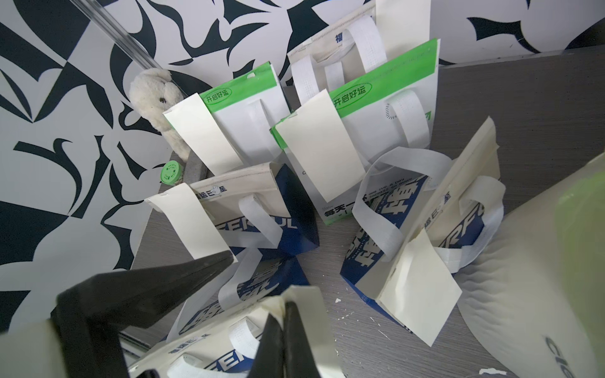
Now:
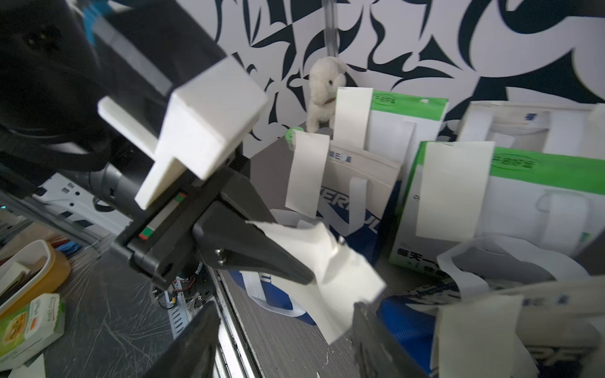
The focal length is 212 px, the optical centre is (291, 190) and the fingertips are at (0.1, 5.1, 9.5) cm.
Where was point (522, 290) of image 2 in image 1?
[422, 220]
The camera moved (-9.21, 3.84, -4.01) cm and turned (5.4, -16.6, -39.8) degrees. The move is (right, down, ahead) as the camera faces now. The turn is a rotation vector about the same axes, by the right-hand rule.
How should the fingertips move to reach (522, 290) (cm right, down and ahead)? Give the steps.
In image 1: (422, 220)
Lens distortion: small, but non-square pixels can throw off triangulation
Estimated depth: about 18.8 cm
Right of the camera: about 20.6 cm
Down from the camera: about 8.3 cm
From the fingertips = (right, down, depth) - fingertips = (20.6, 8.3, 18.8) - (0.1, 5.1, 9.5) = (20.5, 3.2, 9.3) cm
If I closed now, would that point be between the fingertips? no
